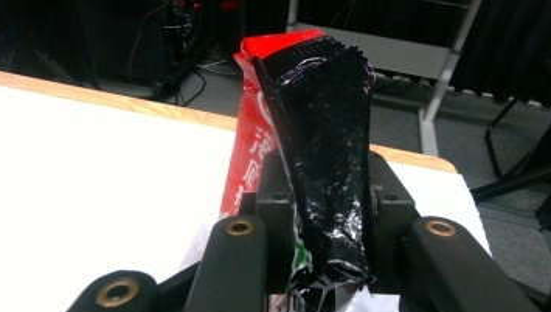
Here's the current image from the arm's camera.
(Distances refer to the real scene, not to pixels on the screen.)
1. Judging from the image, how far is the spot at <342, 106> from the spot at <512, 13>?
Around 2.24 meters, point to point.
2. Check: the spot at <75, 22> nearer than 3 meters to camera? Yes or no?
Yes.
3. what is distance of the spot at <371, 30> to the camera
1.80 meters from the camera.
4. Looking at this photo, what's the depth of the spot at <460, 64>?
Somewhere near 2.00 meters.
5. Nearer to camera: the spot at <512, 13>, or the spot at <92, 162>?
The spot at <92, 162>.
